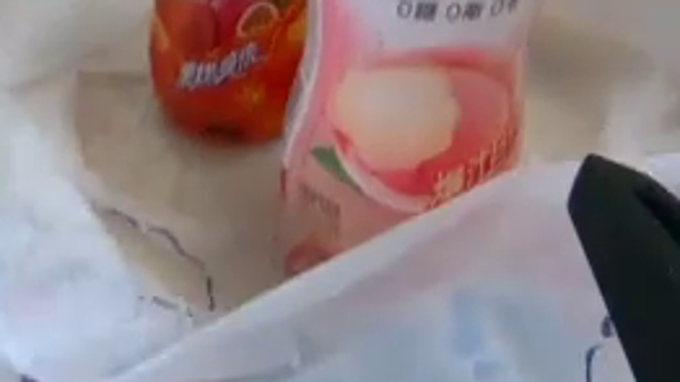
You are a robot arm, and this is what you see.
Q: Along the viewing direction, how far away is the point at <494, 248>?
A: It's about 21.3 cm away.
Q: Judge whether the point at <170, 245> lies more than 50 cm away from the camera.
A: Nope.
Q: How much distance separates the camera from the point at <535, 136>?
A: It's 31.3 cm away.
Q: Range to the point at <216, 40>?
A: Looks like 27.5 cm.
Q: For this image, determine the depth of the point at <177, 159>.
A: The point at <177, 159> sits about 29.6 cm away.
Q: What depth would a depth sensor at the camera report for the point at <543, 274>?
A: About 21.0 cm.
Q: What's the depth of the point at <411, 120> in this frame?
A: Maybe 21.4 cm.
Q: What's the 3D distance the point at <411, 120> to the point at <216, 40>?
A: The distance is about 8.9 cm.
